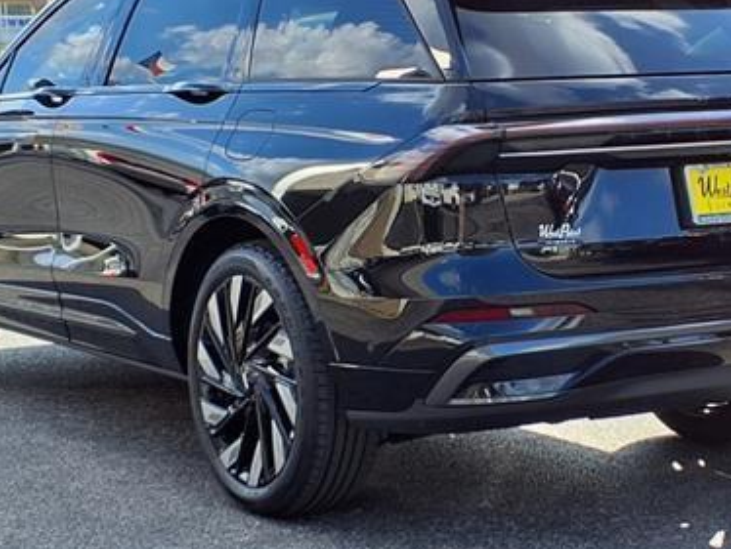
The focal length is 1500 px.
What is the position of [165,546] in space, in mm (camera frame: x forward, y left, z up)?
(4187, 553, -750)

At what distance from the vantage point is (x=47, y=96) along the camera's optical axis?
5537mm

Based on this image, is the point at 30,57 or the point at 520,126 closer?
the point at 520,126

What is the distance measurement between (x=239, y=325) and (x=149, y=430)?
4.17ft

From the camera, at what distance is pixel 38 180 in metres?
5.56

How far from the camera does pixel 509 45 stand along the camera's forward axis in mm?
3904

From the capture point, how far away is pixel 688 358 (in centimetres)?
388

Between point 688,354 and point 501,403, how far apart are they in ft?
1.73

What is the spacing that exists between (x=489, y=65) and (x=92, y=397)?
9.59 ft

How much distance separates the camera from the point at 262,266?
4.25 meters

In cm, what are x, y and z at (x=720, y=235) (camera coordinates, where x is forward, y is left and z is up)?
(393, -93, 10)

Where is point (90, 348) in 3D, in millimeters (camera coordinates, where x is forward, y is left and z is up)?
(5390, 978, -264)

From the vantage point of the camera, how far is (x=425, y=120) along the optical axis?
3.77 metres

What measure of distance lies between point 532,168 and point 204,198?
1.18 m

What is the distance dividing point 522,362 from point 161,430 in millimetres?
2189

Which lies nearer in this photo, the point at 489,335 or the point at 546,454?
the point at 489,335

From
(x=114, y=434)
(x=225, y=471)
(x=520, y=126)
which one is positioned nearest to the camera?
(x=520, y=126)

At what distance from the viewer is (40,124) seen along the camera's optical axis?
5532 mm

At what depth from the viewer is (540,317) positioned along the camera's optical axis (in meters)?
3.73

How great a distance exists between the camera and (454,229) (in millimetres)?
3715

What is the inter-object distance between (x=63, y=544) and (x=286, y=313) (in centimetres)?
90

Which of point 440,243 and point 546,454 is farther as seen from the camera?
point 546,454

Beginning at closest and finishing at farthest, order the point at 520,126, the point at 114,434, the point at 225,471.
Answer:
the point at 520,126 < the point at 225,471 < the point at 114,434
